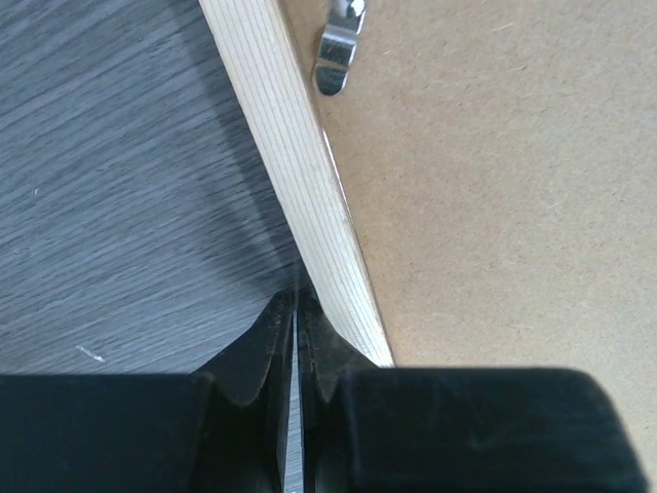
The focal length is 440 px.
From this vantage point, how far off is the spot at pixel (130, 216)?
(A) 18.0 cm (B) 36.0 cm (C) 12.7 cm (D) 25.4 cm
(C) 12.7 cm
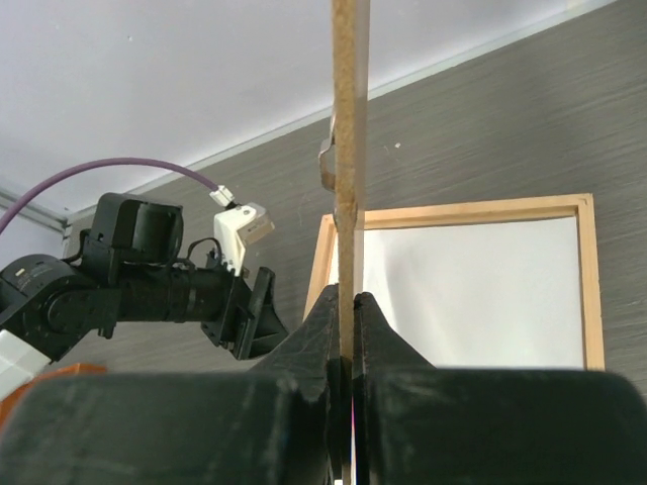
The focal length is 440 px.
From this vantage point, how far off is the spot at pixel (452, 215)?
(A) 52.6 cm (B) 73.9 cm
(A) 52.6 cm
